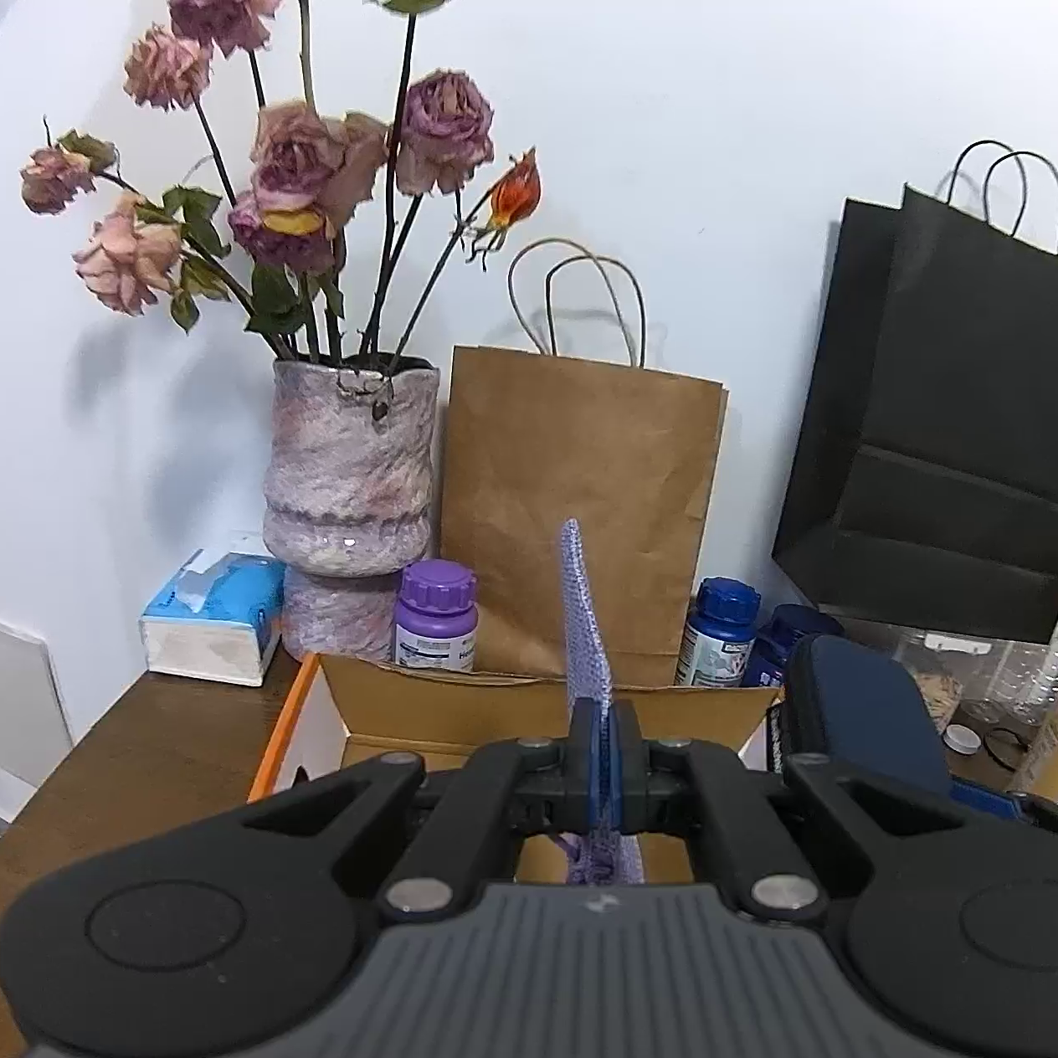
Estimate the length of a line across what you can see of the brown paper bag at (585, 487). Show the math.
True span ≈ 20.3 cm
Edge pixels: (444, 473), (709, 500)
Span in pixels = √((709 − 444)² + (500 − 473)²) = 266 px
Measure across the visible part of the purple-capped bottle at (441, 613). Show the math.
True span ≈ 5.9 cm
Edge pixels: (395, 610), (477, 617)
Span in pixels = √((477 − 395)² + (617 − 610)²) = 82 px
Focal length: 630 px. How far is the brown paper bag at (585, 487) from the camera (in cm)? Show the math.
Depth = focal length × true span ÷ span in pixels = 630 × 20.3 ÷ 266 = 48.1 cm
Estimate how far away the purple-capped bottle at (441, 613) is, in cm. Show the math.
Depth = focal length × true span ÷ span in pixels = 630 × 5.9 ÷ 82 = 45.3 cm
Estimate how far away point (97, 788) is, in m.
0.271
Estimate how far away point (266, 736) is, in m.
0.369
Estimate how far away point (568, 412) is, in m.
0.432
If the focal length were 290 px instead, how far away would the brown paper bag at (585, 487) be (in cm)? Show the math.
Depth = focal length × true span ÷ span in pixels = 290 × 20.3 ÷ 266 = 22.1 cm
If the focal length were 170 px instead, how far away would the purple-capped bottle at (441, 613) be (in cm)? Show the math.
Depth = focal length × true span ÷ span in pixels = 170 × 5.9 ÷ 82 = 12.2 cm
